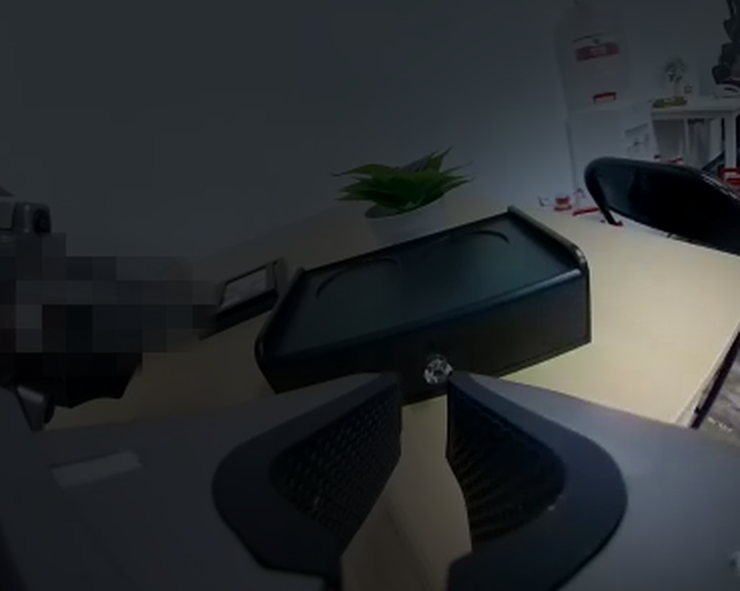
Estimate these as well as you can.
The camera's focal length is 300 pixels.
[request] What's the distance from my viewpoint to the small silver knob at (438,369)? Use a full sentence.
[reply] Looking through the camera, the small silver knob at (438,369) is about 21.2 cm away.
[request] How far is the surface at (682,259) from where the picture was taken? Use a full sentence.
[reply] The camera is separated from the surface at (682,259) by 21.0 cm.
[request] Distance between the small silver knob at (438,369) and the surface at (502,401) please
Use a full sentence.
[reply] The small silver knob at (438,369) and the surface at (502,401) are 13.2 cm apart.
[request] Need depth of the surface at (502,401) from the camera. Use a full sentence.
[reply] In this image, the depth of the surface at (502,401) is roughly 8.1 cm.
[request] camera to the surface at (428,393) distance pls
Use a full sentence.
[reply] Judging by eye, the surface at (428,393) is 22.8 cm from the camera.
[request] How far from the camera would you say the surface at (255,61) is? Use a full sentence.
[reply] In this image, the depth of the surface at (255,61) is roughly 74.8 cm.
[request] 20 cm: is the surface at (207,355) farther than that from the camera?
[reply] yep
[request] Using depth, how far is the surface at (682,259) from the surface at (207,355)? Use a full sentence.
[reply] Between the surface at (682,259) and the surface at (207,355), the distance is 57.4 cm.
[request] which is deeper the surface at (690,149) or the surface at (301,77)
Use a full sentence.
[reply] Between the surface at (690,149) and the surface at (301,77), the one lying at greater depth is the surface at (690,149).
